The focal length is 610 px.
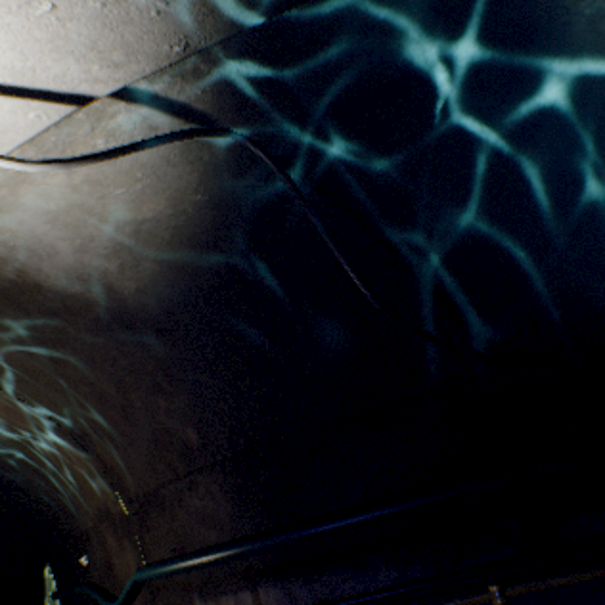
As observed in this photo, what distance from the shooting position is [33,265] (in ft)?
12.9

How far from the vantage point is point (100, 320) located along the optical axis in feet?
13.8

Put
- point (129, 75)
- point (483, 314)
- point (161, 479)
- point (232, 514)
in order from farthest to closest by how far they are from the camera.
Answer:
point (161, 479), point (232, 514), point (483, 314), point (129, 75)

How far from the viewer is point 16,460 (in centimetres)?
715

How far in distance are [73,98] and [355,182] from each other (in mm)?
1501

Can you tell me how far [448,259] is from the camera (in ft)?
12.2

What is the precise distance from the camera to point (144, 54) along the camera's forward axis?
2.79 metres

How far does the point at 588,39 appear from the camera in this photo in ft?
10.3

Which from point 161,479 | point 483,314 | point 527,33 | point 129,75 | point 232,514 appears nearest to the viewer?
point 129,75

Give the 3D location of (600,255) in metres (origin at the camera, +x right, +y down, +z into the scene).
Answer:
(1.71, -0.25, 3.56)

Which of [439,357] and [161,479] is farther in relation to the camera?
[161,479]

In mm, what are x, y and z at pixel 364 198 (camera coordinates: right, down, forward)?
(358, -575, 3588)

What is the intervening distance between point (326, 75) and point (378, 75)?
0.85 feet

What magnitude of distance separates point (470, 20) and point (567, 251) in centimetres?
138

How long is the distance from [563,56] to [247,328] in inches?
89.8

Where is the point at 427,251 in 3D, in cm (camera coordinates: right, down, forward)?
(75, -28, 370)

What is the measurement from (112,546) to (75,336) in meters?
2.98

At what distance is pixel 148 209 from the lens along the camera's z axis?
360 cm

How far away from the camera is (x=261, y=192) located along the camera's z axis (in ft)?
11.6

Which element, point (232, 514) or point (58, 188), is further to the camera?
point (232, 514)

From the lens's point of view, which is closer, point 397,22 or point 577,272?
point 397,22

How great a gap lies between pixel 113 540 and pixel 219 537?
2.39 metres

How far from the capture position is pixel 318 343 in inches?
153
